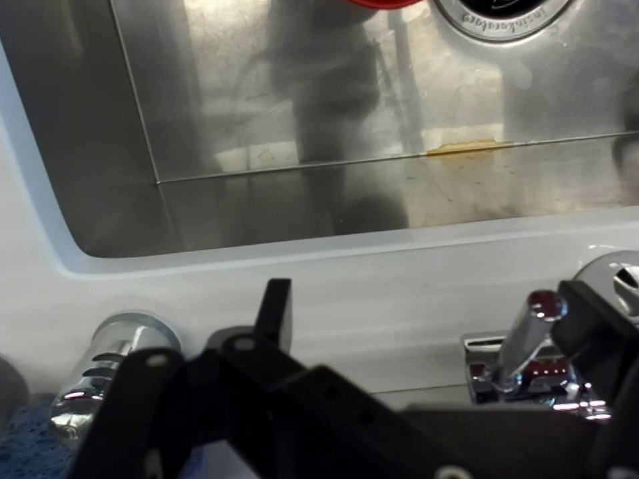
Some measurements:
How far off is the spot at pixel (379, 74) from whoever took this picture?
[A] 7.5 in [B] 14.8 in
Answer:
B
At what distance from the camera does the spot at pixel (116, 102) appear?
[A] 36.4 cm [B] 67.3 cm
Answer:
A
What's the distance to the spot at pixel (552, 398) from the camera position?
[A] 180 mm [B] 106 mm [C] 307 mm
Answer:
A
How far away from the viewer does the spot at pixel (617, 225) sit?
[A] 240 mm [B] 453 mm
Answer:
A
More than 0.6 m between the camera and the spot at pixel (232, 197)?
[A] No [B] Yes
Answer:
A
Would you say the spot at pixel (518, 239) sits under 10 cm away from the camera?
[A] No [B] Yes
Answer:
A
